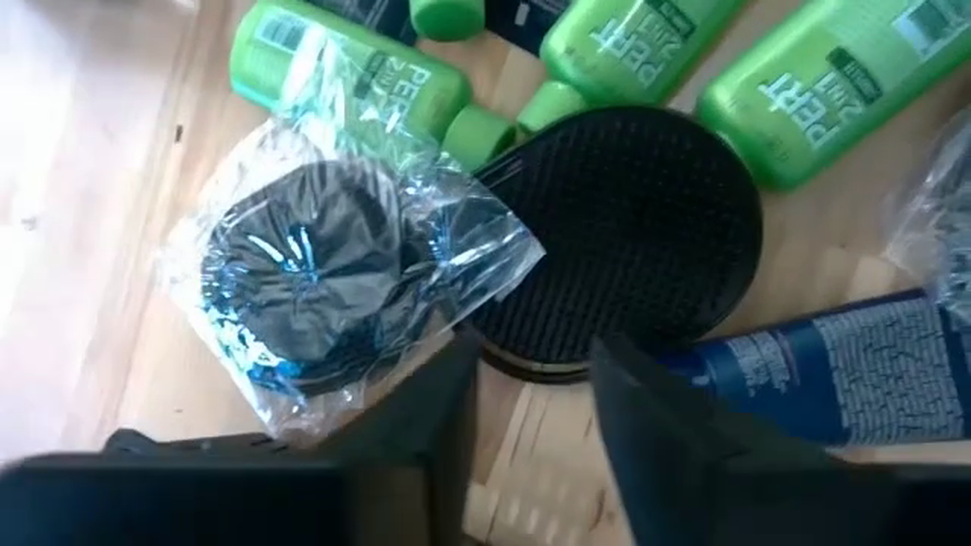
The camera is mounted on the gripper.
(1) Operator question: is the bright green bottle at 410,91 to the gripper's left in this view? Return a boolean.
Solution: True
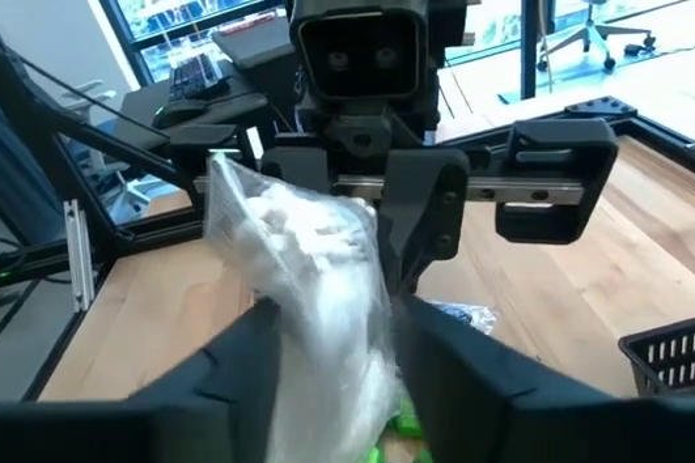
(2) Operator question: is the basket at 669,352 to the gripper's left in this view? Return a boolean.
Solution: False
